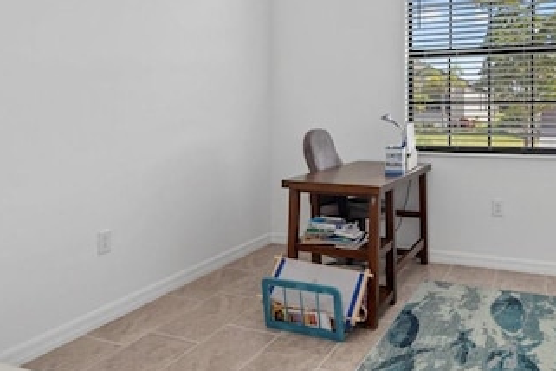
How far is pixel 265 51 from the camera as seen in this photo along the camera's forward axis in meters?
4.00

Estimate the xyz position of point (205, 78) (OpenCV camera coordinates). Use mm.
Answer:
(-476, -736, 3408)

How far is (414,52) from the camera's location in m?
3.49

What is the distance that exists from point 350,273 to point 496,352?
75cm

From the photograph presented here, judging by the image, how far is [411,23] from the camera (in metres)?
3.46

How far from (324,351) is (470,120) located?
1907 millimetres

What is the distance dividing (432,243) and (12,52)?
280 cm

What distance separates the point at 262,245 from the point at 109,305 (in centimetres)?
148

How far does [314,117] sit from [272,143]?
1.44 feet

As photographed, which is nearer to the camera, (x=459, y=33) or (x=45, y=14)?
(x=45, y=14)

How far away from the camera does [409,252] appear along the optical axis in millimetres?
3193

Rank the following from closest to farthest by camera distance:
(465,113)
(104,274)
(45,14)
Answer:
(45,14) < (104,274) < (465,113)

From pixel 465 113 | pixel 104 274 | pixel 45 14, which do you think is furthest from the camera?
pixel 465 113

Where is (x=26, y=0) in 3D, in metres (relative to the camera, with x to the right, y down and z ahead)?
(-1.10, -0.83, 2.29)

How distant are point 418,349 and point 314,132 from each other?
1434mm

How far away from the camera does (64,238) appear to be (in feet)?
8.60

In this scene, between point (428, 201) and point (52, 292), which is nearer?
point (52, 292)

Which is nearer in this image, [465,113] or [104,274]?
[104,274]

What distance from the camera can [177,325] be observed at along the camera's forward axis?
9.23 ft

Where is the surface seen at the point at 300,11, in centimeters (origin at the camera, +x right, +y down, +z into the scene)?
(19, -141, 388)

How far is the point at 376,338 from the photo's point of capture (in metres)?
2.50

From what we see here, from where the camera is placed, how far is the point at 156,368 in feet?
7.83

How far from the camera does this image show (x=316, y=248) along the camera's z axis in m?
2.77
